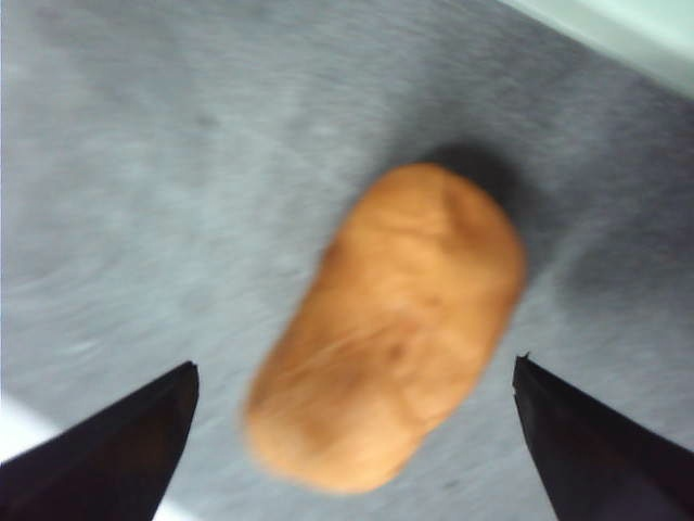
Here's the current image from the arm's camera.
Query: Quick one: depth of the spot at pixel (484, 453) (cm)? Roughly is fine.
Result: 16 cm.
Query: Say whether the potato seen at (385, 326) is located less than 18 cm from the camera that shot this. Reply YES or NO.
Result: YES.
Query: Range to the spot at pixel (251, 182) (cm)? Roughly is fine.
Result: 16 cm.
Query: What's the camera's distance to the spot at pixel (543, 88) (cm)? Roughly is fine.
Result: 14 cm.
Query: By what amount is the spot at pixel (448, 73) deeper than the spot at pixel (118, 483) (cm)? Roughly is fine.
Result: 5 cm.
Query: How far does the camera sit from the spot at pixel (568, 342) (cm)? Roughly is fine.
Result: 15 cm.
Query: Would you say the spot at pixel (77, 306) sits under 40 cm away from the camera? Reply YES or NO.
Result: YES.
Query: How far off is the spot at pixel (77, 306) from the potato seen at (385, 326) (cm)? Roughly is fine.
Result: 13 cm.
